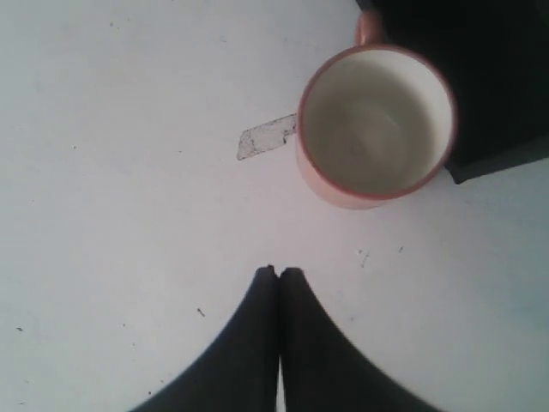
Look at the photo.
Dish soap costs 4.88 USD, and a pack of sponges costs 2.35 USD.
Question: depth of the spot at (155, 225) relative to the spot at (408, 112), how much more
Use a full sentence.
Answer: Along the optical axis, the spot at (155, 225) is offset behind the spot at (408, 112) by 4.8 centimetres.

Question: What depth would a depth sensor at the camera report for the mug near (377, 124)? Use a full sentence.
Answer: From the lens, the mug near (377, 124) is about 29.7 centimetres away.

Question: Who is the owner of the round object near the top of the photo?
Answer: The owner cannot be determined from the photo.

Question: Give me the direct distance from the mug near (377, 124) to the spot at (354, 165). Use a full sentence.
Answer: The mug near (377, 124) and the spot at (354, 165) are 3.2 centimetres apart.

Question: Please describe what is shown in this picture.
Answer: The picture shows an empty pink mug with a white interior on a marked white surface, beside a black object, with two dark pointed gripper fingers at the bottom edge.

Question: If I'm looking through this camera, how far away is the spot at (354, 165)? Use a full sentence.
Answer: Along the camera's viewing axis, the spot at (354, 165) is 29.7 centimetres out.

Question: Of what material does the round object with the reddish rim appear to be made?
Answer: It appears to be made of glazed ceramic.

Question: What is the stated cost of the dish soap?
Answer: The stated cost of the dish soap is 4.88 USD.

